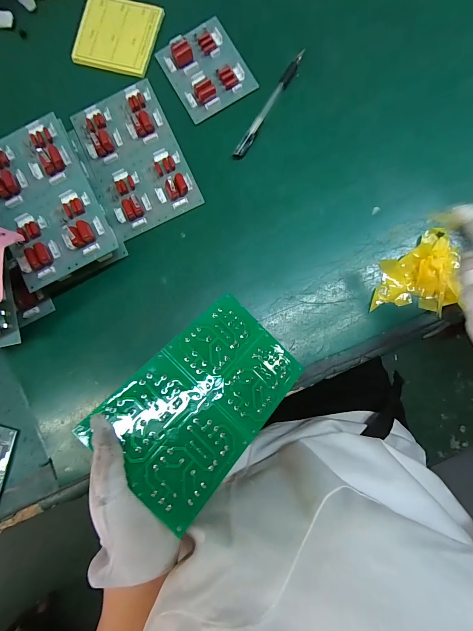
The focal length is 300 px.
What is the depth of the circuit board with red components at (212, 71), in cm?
37.9
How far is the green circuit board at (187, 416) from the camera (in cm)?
26.9
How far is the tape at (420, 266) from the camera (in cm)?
34.0
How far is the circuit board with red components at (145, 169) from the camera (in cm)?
38.1
